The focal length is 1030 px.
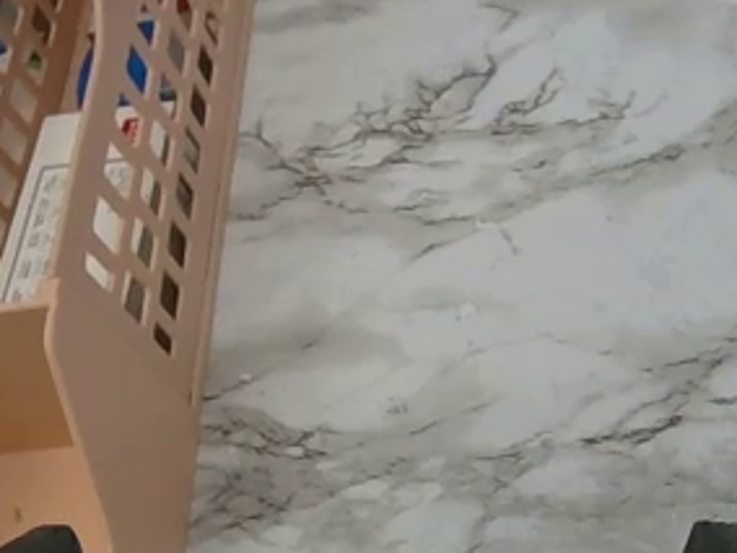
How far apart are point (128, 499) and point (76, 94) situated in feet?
0.643

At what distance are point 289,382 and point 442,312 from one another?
0.188 feet

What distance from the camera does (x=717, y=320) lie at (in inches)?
12.42

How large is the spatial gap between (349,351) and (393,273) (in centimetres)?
3.3

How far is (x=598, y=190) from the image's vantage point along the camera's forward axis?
0.355 meters

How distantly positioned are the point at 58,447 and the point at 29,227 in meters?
0.077

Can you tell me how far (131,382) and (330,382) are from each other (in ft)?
0.225

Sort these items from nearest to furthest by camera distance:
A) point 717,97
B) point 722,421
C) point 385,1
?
point 722,421 → point 717,97 → point 385,1

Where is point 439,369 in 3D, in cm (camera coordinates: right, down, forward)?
(2.4, 3.1, 33.5)

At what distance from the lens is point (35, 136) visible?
1.404ft

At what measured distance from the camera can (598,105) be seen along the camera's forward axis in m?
0.375

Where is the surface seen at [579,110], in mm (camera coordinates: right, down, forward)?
(77, -59, 376)

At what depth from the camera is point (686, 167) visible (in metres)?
0.350

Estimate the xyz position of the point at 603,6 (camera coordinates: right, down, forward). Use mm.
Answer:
(90, -102, 401)

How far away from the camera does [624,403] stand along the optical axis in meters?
0.309

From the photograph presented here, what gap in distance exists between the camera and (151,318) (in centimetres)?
33.1

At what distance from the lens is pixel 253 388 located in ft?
1.155

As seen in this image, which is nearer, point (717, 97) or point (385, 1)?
point (717, 97)

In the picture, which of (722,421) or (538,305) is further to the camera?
(538,305)

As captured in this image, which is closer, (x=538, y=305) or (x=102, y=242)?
(x=102, y=242)

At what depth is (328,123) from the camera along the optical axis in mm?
409

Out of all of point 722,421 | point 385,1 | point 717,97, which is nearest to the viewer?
point 722,421

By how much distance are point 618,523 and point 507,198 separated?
0.126 metres
